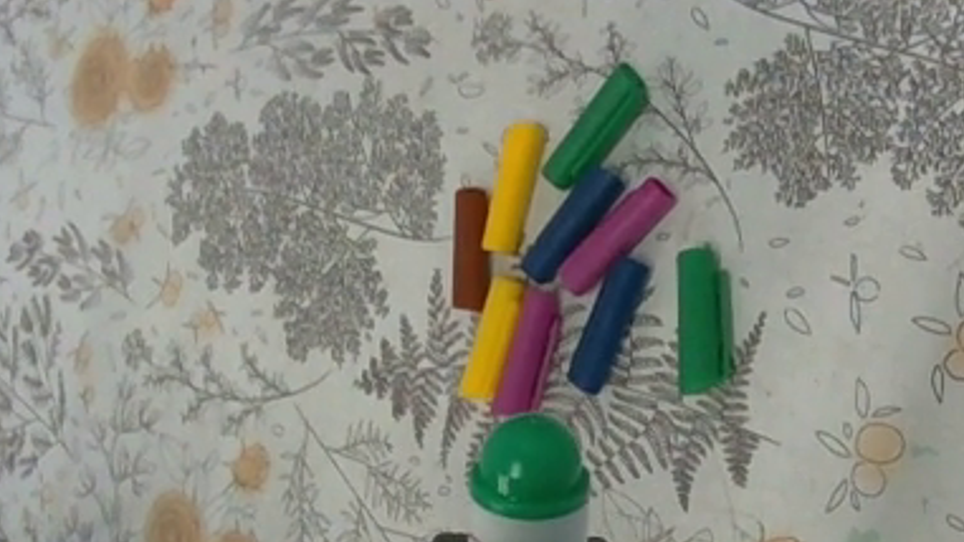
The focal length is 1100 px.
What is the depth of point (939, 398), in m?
0.281
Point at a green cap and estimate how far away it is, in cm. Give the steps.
Position in the image: (527, 474)
Edge pixels: (474, 467), (583, 467)
Apparent span = 583 − 474 = 109 px
Actual span ≈ 1.1 cm
Depth = focal length × actual span ÷ apparent span = 1100 × 1.1 ÷ 109 = 11.1 cm
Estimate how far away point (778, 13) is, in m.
0.313
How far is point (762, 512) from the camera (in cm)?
30.7
